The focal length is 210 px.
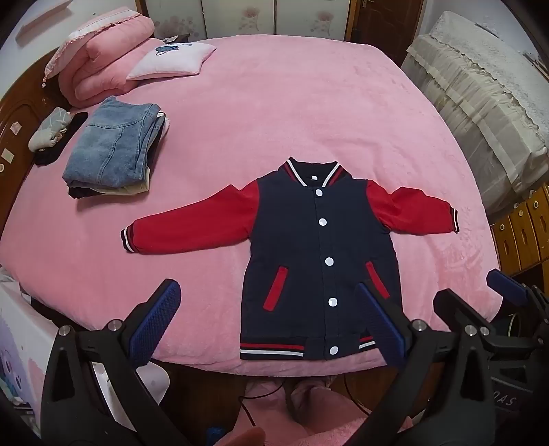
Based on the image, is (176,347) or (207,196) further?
(207,196)

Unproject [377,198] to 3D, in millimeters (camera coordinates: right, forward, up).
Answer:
(275, 483, 61)

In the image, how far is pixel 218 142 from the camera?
0.585 metres

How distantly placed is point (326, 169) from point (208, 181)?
1.022 feet

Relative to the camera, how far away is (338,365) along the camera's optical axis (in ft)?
1.095

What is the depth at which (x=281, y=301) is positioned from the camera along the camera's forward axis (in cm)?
38.8

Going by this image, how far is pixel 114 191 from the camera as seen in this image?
48.7cm

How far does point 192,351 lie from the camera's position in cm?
34.7

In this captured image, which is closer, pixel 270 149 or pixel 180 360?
pixel 180 360

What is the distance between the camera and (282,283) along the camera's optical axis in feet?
1.330

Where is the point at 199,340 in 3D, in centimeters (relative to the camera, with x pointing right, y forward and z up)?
(-14.3, 35.7, -24.0)

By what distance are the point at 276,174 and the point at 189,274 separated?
31.8 centimetres

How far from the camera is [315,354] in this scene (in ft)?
1.099

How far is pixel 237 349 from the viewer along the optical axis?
346mm

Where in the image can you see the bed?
(308, 102)

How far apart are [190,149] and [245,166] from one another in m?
0.194

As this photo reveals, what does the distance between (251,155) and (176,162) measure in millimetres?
224
